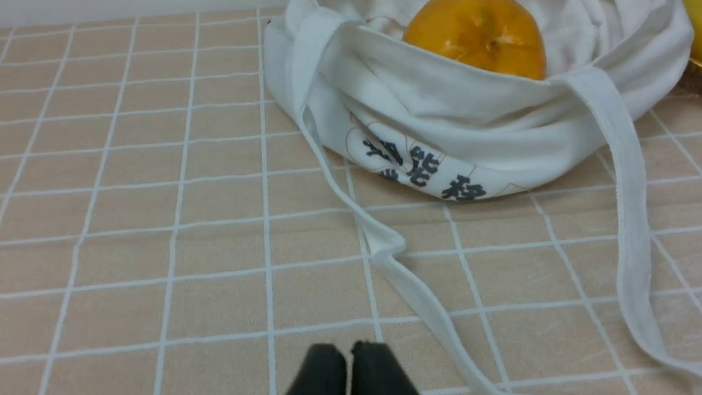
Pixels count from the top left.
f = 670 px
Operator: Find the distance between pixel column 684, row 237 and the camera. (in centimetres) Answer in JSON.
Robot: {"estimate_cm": 33.9}
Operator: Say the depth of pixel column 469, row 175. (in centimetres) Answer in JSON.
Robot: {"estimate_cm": 33.8}
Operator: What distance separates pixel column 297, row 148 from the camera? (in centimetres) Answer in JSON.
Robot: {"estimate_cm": 40.3}
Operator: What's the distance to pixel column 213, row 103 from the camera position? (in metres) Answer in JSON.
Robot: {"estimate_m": 0.442}
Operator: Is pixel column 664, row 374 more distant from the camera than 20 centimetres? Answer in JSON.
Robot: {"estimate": true}
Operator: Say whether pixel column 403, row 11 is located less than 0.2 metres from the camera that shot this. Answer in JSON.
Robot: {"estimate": false}
